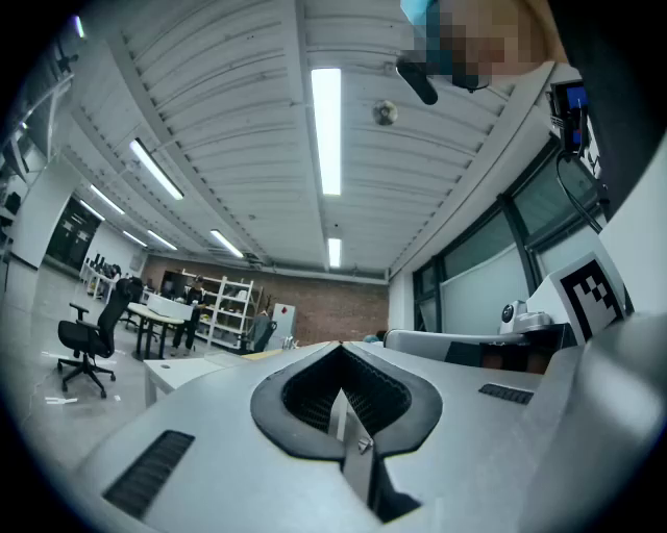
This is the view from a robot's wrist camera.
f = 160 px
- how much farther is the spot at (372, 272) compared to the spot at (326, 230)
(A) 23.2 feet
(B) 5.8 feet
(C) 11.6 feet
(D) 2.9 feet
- B
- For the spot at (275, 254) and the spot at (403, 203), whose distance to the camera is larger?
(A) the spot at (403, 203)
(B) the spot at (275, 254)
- B
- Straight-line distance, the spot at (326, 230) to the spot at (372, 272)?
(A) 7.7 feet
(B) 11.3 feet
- A
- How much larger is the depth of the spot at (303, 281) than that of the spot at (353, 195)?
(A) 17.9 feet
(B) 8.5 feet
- B
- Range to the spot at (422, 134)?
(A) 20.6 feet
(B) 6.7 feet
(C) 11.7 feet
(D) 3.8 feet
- D
